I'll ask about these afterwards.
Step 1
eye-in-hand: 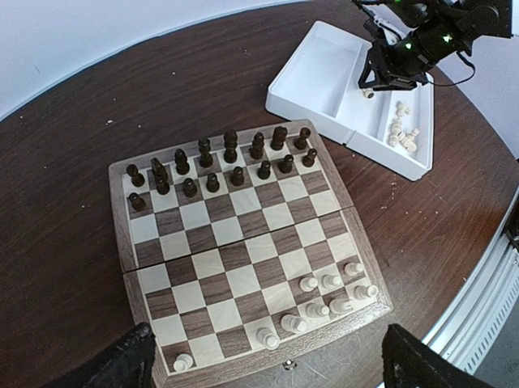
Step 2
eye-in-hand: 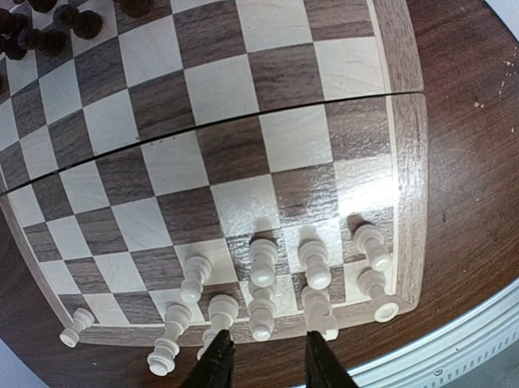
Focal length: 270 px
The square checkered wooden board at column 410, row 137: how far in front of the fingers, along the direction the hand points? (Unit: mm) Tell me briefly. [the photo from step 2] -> 63 mm from the fingertips.
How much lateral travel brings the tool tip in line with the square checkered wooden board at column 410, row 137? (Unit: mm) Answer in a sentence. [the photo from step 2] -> It's 71 mm to the right.
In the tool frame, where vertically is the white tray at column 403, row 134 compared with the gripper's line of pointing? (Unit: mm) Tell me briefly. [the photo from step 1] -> Around 21 mm up, I think.
